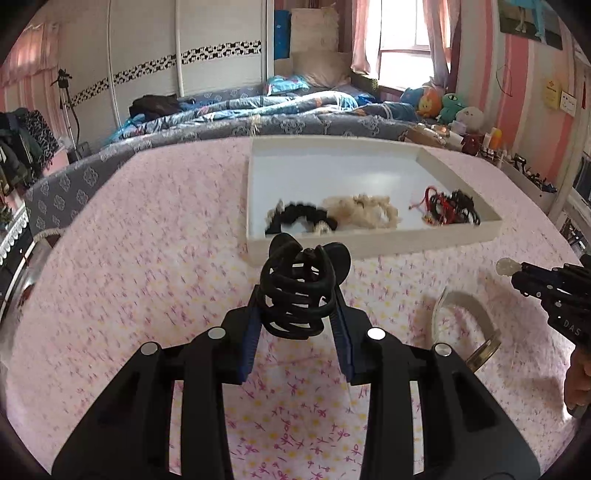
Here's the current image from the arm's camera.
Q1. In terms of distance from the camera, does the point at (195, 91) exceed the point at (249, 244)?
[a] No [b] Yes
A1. b

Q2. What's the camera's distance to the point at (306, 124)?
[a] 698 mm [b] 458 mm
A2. a

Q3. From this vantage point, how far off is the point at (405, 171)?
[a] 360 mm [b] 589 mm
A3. a

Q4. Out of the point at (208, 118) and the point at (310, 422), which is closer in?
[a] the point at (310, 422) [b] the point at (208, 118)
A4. a

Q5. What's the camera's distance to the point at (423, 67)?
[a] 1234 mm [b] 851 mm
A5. a

